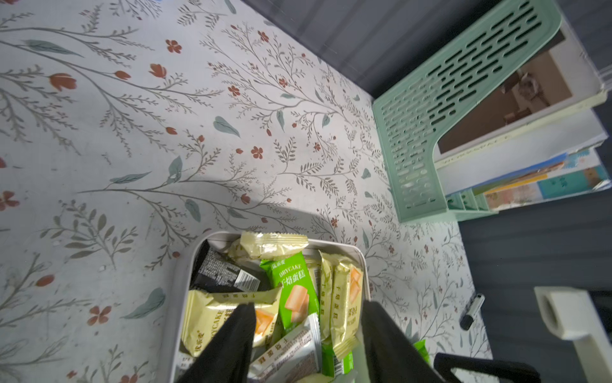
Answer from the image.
[request] Is the gripper's right side, from the camera's view, the side facing the pale yellow packet at pixel (x=212, y=315)?
[reply] no
[request] To separate the pale yellow packet at pixel (x=212, y=315) from the gripper, is it good advice to move the pale yellow packet at pixel (x=212, y=315) toward the camera image's right?
[reply] no
[request] In a list sorted by decreasing x-coordinate, would an object exactly at the image centre come after or before the mint-green file holder at pixel (x=410, y=132)?
[reply] after
